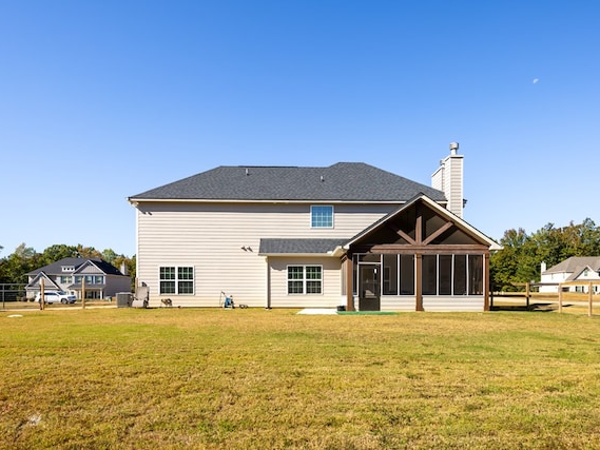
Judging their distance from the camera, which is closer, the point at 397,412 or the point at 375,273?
the point at 397,412

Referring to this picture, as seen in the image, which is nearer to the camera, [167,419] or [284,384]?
[167,419]

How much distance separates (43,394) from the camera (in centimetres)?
626

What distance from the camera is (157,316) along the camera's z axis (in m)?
18.8

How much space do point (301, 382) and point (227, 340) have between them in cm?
467

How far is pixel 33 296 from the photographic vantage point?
211 feet

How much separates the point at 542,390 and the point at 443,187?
66.9 ft

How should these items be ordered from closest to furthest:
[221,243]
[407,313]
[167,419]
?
[167,419] < [407,313] < [221,243]

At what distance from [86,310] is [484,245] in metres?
20.0

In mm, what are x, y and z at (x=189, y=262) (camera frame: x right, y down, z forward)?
(-5947, 2044, 24653)

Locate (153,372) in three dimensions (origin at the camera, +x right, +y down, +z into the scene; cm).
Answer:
(-240, 242, 752)

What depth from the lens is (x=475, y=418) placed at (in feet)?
16.7

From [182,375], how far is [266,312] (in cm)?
1361

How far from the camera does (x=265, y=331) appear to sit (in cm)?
1297

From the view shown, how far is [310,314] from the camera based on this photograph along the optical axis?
19.2 m

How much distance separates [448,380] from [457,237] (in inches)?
589

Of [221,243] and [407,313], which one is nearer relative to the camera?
[407,313]

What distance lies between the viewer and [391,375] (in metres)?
7.20

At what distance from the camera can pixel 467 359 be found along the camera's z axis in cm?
857

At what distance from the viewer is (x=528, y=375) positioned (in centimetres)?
726

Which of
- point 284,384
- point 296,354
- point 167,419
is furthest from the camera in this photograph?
point 296,354

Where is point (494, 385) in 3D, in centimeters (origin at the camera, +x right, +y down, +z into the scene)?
(286, 236, 661)

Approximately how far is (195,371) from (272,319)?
9322 millimetres
